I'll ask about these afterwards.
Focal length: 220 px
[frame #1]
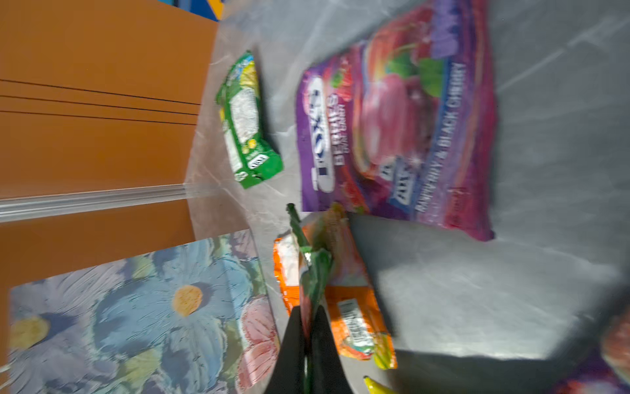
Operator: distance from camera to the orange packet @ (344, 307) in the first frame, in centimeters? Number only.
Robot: 18.6
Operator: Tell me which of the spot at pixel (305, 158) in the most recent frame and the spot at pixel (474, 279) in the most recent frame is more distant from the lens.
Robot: spot at pixel (305, 158) in the most recent frame
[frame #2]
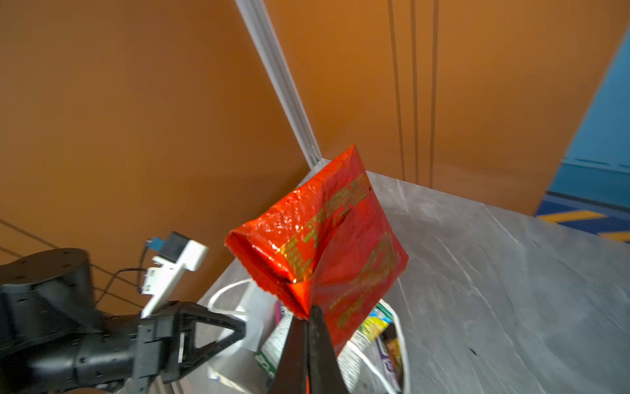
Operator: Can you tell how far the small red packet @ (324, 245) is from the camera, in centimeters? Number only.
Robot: 10.6
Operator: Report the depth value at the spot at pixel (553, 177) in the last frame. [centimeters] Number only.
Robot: 39.5
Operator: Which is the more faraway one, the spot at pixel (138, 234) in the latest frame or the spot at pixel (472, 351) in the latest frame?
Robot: spot at pixel (138, 234) in the latest frame
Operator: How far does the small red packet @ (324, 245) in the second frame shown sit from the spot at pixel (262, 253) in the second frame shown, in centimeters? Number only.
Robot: 3.0
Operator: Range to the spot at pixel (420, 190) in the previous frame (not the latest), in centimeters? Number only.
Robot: 13.2
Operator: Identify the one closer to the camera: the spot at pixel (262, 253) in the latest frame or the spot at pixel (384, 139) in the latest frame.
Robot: spot at pixel (262, 253) in the latest frame
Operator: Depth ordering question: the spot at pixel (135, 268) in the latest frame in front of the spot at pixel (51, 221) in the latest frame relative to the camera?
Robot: nope
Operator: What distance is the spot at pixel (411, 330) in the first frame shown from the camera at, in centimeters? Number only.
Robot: 17.4
